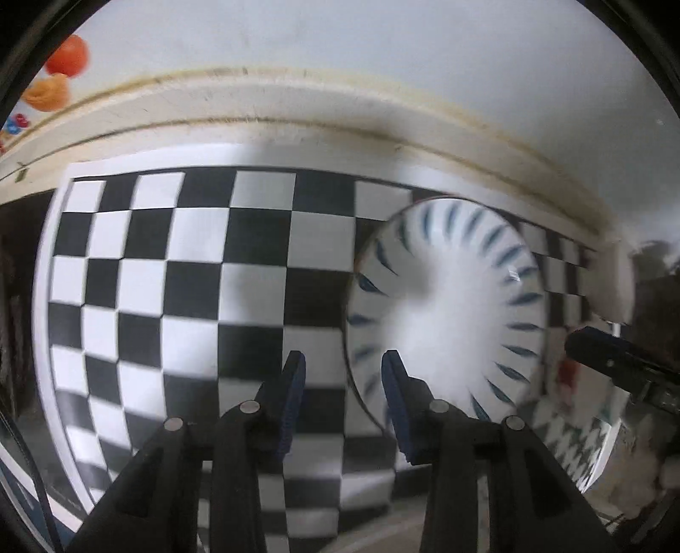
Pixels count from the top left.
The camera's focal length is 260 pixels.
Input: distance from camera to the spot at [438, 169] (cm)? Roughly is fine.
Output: About 23 centimeters.
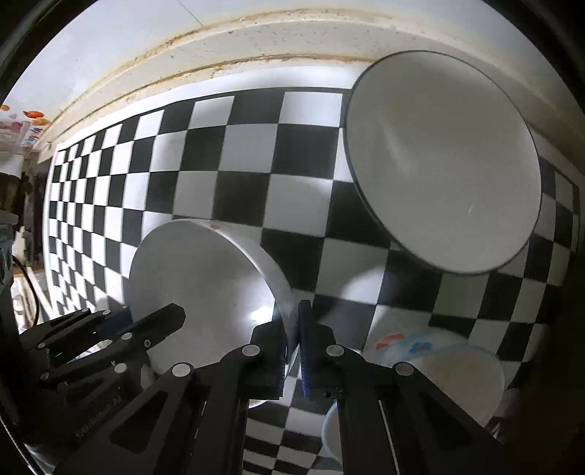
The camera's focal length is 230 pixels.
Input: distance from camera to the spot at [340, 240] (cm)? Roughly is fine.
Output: About 13 centimeters.
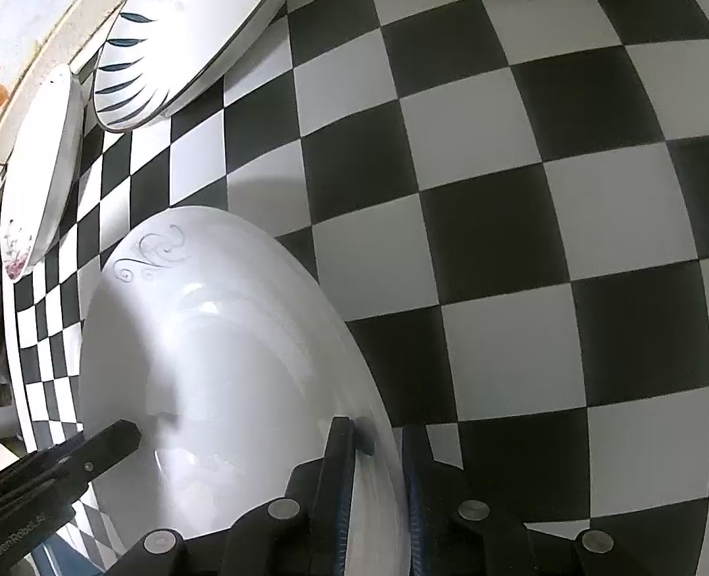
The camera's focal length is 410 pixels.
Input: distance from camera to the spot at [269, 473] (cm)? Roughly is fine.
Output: About 15 centimeters.
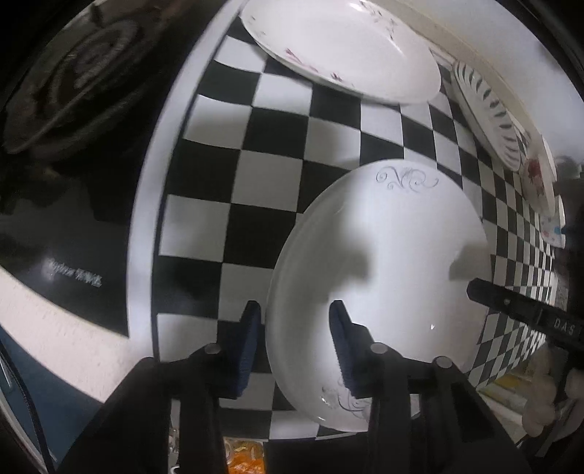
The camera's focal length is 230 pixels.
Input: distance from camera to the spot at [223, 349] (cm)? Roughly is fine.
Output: About 8 centimeters.
